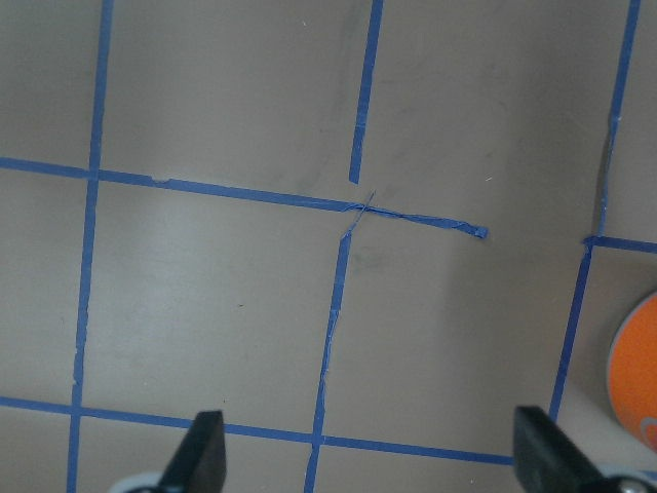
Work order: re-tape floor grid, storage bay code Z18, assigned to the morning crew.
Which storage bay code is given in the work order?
The storage bay code is Z18.
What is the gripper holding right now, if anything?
Nothing, it's empty
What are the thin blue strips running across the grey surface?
Strips of blue tape
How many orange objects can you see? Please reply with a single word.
One
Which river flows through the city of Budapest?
The Danube
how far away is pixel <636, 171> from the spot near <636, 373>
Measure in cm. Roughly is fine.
approximately 19 cm
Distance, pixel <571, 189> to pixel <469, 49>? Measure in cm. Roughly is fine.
approximately 16 cm
